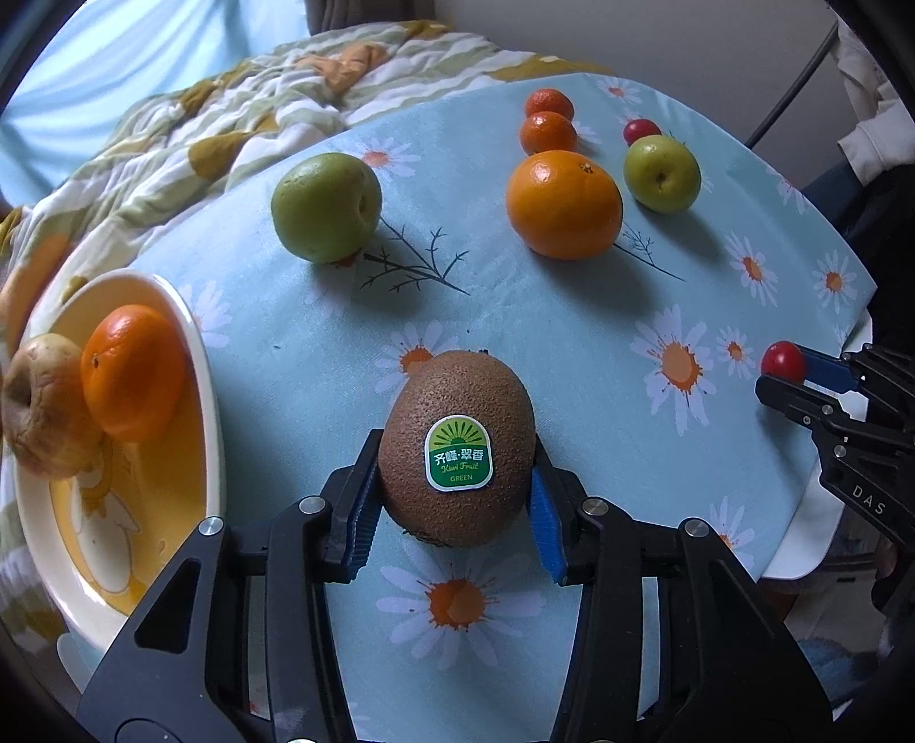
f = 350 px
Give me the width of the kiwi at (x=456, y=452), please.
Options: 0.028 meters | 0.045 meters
0.045 meters

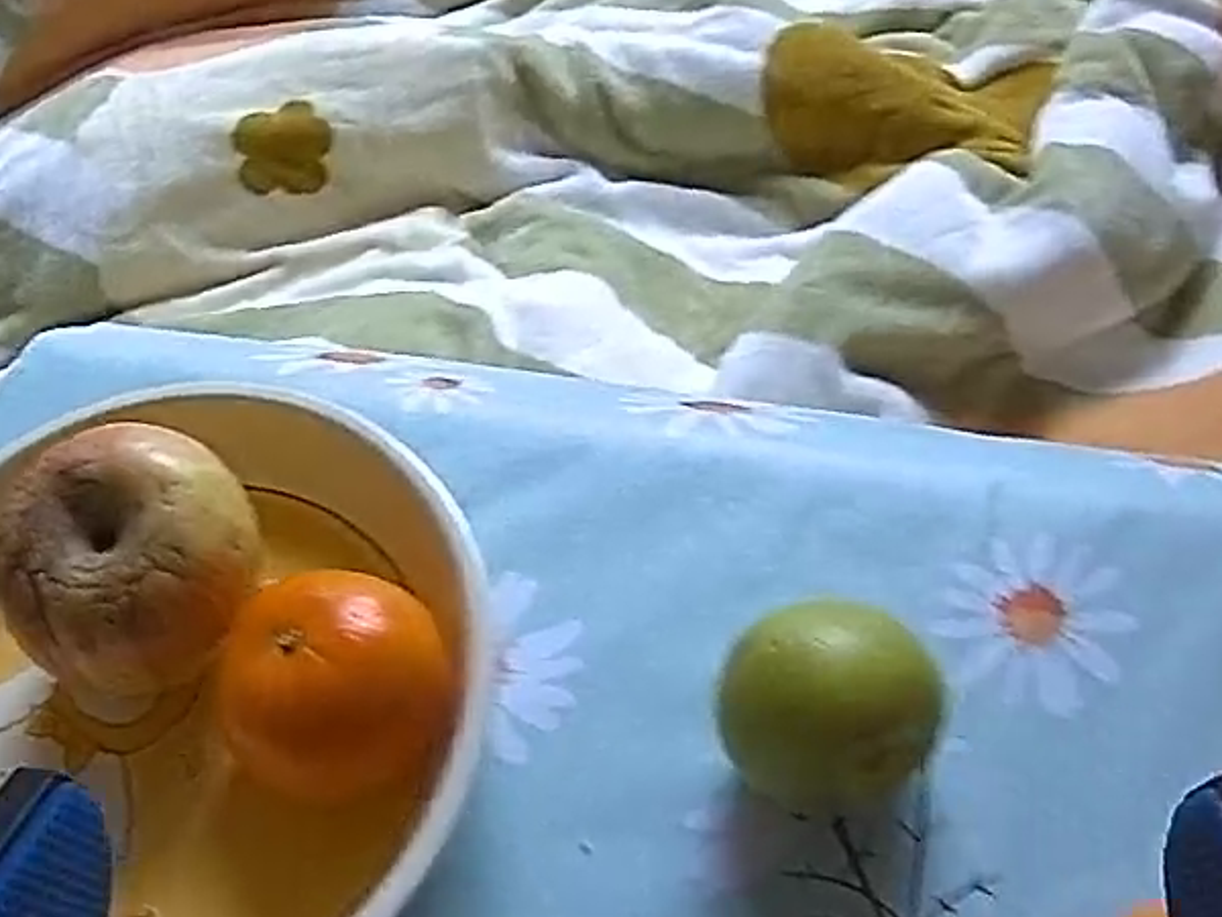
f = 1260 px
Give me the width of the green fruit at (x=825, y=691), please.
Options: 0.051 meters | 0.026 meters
0.051 meters

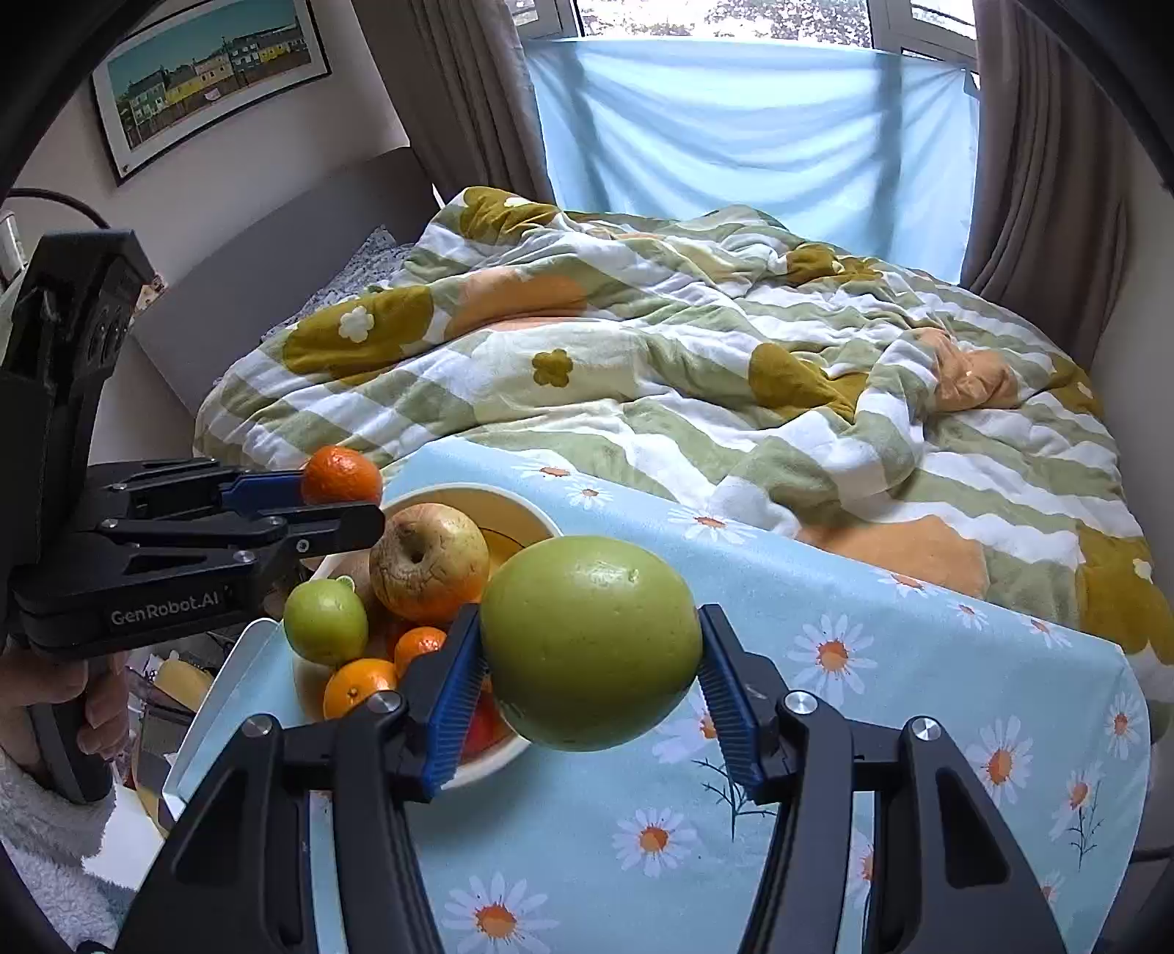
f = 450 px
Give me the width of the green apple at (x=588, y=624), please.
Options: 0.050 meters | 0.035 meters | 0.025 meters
0.050 meters

